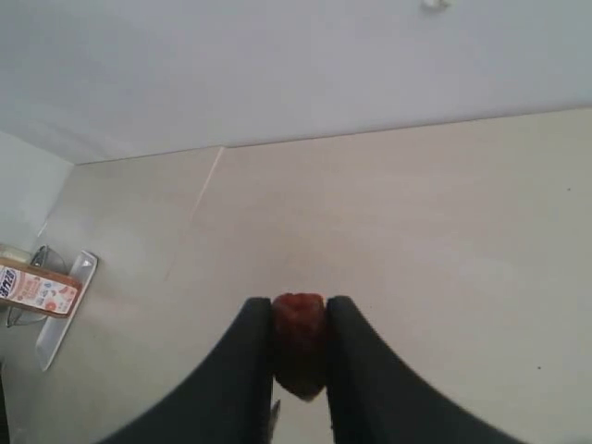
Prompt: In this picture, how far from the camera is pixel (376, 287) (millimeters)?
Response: 382 mm

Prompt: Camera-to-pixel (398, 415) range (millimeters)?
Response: 67 mm

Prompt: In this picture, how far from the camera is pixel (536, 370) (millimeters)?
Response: 267 mm

